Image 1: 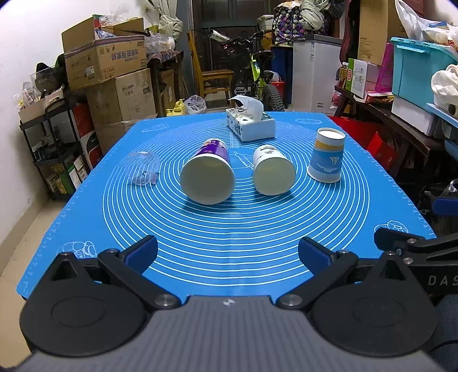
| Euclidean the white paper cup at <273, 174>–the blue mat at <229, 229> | 10.6 cm |
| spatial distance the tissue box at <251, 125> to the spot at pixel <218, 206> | 24.2 cm |
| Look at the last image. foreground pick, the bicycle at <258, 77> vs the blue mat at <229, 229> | the blue mat |
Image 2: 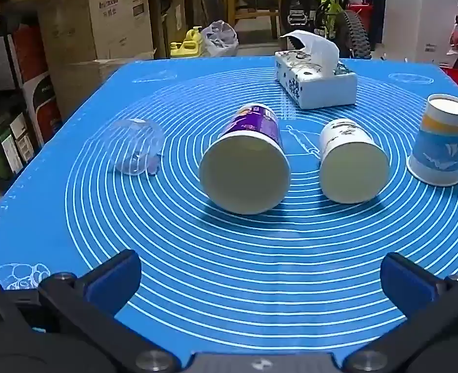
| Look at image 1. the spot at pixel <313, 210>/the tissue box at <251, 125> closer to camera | the spot at pixel <313, 210> |
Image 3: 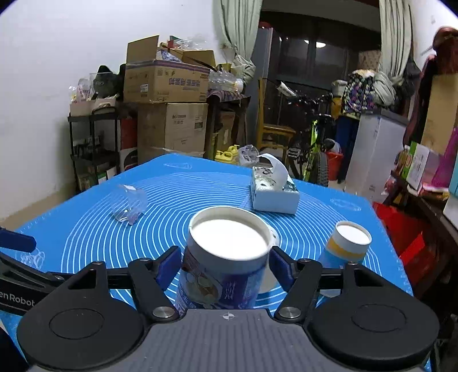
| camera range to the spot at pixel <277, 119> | 293.3 cm |
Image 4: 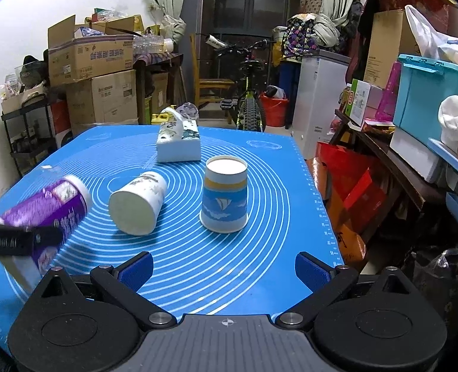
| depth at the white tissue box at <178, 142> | 42.6 cm |
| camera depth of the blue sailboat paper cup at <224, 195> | 26.5 cm |
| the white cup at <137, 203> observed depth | 24.7 cm |
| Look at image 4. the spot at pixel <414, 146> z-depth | 51.2 cm |
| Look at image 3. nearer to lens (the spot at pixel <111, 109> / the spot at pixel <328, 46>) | the spot at pixel <111, 109> |
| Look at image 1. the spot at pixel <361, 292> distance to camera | 5.5 cm |
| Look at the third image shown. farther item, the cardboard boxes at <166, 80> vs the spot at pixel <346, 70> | the spot at pixel <346, 70> |
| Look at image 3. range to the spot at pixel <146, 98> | 91.9 cm |
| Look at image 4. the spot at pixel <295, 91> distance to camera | 195.7 cm |
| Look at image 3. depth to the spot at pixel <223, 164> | 66.1 cm |
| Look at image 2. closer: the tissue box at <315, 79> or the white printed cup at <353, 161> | the white printed cup |
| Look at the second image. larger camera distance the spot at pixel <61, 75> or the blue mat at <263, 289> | the spot at pixel <61, 75> |
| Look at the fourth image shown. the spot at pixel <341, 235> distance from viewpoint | 64.0 cm |
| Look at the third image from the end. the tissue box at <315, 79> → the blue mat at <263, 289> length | 31.8 cm |
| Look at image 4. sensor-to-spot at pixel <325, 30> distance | 138.1 cm |
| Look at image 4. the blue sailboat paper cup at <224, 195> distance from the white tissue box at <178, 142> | 21.0 cm |
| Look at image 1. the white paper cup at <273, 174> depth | 31.8 cm |
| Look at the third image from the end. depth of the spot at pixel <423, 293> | 9.3 cm |
